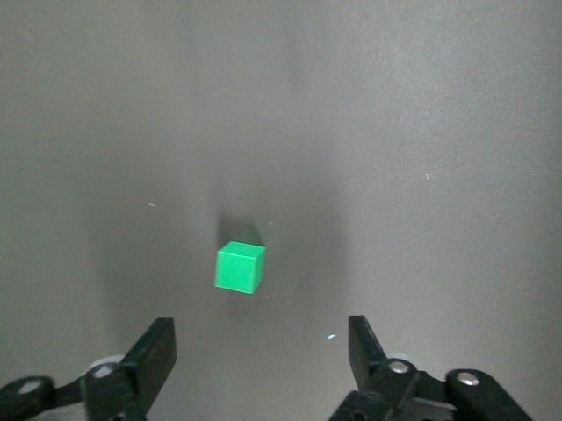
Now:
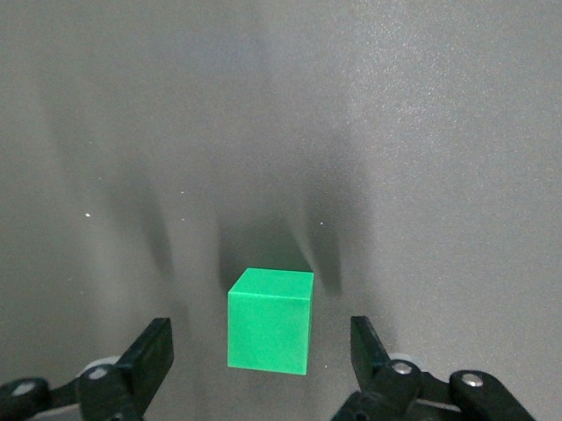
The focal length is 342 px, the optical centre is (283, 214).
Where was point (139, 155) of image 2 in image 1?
[180, 177]
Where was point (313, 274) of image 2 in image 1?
[263, 248]
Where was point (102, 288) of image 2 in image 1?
[154, 244]
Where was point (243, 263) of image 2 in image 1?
[229, 239]
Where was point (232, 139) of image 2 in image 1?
[228, 175]
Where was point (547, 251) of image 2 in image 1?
[379, 249]
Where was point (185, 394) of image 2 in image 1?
[193, 305]
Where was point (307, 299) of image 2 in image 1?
[253, 258]
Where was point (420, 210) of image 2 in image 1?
[318, 222]
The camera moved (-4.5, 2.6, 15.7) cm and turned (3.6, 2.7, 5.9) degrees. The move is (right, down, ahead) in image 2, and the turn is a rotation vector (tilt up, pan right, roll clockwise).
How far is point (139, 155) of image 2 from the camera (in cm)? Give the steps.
In image 1: (180, 177)
Lens distortion: small
With the camera's turn undone = (180, 177) rotated by (-3.6, -2.7, -5.9) degrees = (160, 210)
Shift in y = 210 - 155 = 55 px
Pixels from centre = 210 - 214 = -4 px
Depth = (focal length * move down - pixels from centre * move ahead) / shift = (342 * 2.6 - (-4) * 15.7) / 55 = (889.2 - (-62.8)) / 55 = 952 / 55 = 17.3 cm
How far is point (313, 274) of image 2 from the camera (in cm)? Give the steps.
In image 1: (263, 248)
Lens distortion: small
With the camera's turn undone = (263, 248) rotated by (-3.6, -2.7, -5.9) degrees = (251, 273)
Shift in x = 251 - 313 = -62 px
Pixels from centre = 251 - 283 = -32 px
Depth = (focal length * move right - pixels from centre * move ahead) / shift = (342 * (-4.5) - (-32) * 15.7) / (-62) = (-1539 - (-502.4)) / (-62) = -1036.6 / (-62) = 16.7 cm
